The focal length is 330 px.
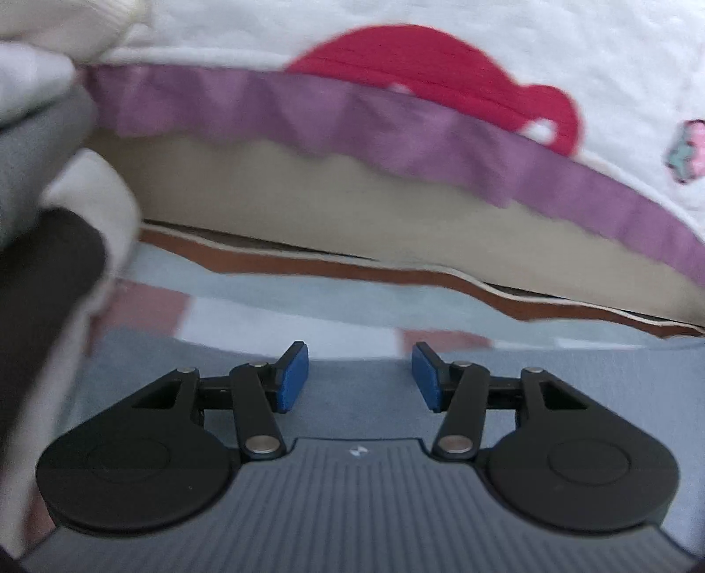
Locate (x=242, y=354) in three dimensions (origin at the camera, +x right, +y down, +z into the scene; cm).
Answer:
(-6.7, 4.7, 18.3)

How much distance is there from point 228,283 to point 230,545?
7.83 inches

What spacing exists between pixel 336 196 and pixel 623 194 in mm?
233

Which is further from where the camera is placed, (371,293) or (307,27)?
(371,293)

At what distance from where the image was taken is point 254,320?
0.669 feet

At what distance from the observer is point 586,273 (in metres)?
0.257

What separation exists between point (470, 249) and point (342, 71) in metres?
0.158

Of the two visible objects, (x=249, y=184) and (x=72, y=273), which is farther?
(x=249, y=184)

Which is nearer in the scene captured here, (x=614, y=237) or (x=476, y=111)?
(x=476, y=111)

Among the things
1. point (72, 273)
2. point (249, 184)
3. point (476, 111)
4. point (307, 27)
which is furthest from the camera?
point (249, 184)

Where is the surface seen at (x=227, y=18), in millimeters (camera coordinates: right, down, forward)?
(-72, -141, 131)

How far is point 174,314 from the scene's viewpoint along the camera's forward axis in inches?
7.31

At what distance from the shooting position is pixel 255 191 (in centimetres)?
21.2

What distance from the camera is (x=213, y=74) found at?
0.153m

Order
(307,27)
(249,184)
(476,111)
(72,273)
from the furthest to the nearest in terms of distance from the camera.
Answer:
(249,184) > (476,111) > (307,27) > (72,273)

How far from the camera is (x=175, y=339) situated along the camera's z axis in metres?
0.174

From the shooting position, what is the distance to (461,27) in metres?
0.138

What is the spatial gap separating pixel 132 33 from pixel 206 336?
7.80 inches

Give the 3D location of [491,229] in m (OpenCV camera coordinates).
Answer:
(0.100, -0.033, 0.230)

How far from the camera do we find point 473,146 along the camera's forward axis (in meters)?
0.187

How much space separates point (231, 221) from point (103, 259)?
0.332ft

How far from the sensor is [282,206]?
22.0cm

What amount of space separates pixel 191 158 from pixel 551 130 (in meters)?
0.238
